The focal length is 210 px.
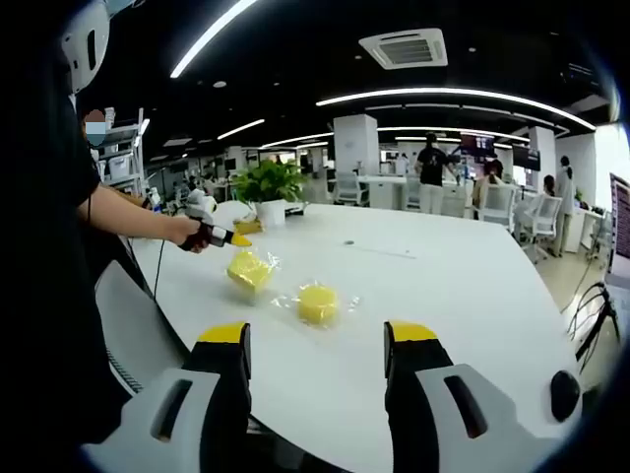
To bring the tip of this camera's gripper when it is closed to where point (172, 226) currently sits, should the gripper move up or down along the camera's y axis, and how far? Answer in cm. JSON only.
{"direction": "up", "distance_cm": 7.1}

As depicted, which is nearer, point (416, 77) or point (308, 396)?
point (308, 396)

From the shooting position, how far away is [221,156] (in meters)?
5.44

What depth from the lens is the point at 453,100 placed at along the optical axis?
3428 millimetres

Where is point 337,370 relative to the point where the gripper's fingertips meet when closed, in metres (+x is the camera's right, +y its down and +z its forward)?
(0.019, 0.146, 0.130)

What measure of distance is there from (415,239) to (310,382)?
2.091ft

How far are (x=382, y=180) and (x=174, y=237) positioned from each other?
10.571ft

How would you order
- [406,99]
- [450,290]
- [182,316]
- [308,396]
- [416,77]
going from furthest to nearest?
[406,99] → [416,77] → [450,290] → [182,316] → [308,396]

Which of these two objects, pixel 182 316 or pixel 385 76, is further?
pixel 385 76

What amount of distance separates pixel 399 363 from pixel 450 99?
5.64 m

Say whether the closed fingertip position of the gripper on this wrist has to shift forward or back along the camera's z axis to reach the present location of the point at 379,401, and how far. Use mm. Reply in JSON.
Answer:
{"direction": "forward", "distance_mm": 67}

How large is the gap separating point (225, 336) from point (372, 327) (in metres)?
0.32

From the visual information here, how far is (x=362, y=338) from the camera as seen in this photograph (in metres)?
0.32

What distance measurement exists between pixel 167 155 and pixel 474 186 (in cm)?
710.9

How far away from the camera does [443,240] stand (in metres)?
0.68

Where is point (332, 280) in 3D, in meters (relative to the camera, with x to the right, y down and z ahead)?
(0.040, 0.118, 0.509)

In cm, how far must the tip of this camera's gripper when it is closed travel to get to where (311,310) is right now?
25.0

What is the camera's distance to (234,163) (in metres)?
5.39

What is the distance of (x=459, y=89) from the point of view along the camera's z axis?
2476 mm

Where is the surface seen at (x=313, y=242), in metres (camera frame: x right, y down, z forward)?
(-0.010, 0.037, 0.764)

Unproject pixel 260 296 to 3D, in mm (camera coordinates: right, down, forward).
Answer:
(-130, 147, 458)

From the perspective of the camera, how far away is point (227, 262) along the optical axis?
0.64 m

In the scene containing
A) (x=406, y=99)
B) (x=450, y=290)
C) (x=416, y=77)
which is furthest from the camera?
(x=406, y=99)

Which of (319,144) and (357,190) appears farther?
(319,144)

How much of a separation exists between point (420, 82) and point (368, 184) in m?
2.33

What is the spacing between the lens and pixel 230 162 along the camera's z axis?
5338mm

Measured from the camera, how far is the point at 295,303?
429 millimetres
